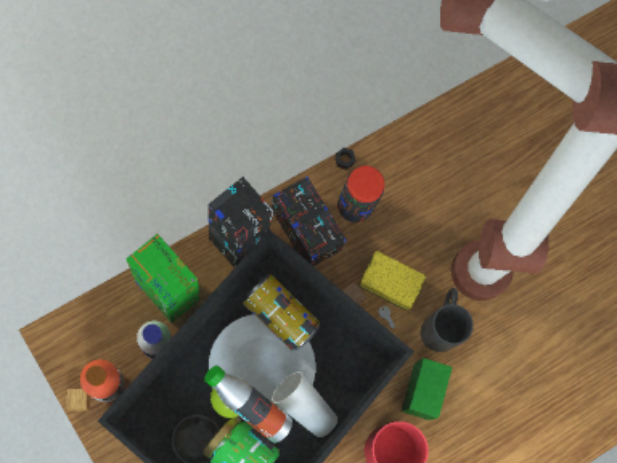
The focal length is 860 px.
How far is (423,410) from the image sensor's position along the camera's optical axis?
1.365 metres

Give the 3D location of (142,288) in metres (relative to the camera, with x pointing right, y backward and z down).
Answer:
(-0.280, -1.426, 0.096)

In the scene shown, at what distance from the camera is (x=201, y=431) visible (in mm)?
1380

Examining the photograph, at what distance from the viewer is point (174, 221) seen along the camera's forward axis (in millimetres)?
2107

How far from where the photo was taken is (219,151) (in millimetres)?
2168

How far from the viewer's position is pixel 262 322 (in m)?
1.380

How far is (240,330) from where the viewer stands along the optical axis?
1424mm

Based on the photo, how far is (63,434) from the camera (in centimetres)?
193.8

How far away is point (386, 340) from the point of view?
1367mm

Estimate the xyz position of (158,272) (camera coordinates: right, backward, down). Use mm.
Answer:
(-228, -1288, 63)

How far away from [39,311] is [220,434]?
88.8 cm

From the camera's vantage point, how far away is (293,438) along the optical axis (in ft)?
4.582

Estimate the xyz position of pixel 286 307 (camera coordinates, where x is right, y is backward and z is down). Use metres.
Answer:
(-0.035, -1.361, 0.123)
